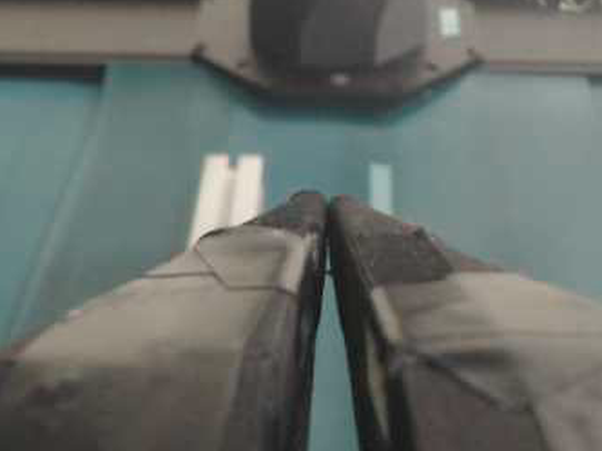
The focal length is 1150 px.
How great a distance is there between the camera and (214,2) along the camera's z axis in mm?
708

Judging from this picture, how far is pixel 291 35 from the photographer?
2.091ft

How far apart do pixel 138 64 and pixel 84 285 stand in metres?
0.193

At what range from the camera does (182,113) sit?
2.078 ft

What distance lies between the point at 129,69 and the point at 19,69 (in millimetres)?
62

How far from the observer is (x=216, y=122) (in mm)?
627

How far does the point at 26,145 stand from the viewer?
614 mm

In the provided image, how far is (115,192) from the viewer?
574 millimetres

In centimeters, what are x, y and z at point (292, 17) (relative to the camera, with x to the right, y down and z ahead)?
(-0.5, -11.5, 63.1)

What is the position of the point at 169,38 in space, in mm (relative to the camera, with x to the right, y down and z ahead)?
(-77, -110, 679)

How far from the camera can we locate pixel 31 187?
583 mm

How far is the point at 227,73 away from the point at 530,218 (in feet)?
0.632

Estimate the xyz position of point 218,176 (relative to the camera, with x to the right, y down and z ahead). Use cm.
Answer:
(-4.1, -2.5, 58.0)

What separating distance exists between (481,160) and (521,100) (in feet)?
0.224

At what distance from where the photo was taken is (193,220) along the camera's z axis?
554 mm

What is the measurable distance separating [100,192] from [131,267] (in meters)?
0.063

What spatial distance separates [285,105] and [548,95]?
0.152 m

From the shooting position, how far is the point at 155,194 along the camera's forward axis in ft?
1.880
